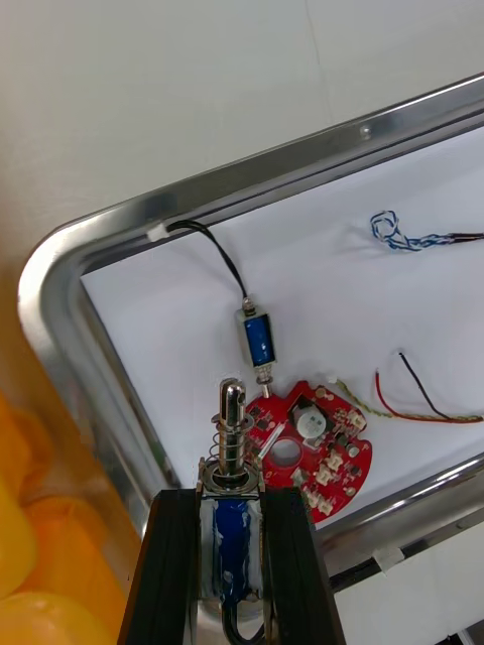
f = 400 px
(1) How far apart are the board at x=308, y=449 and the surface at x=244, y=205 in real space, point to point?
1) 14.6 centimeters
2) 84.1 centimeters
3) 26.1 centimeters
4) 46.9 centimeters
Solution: 1
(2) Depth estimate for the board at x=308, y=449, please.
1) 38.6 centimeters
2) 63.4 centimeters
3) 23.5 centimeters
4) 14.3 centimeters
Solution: 3
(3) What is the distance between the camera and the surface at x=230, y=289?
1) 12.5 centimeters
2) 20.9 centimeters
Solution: 2
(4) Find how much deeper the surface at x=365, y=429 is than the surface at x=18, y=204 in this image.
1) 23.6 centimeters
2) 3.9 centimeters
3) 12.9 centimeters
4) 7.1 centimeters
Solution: 4
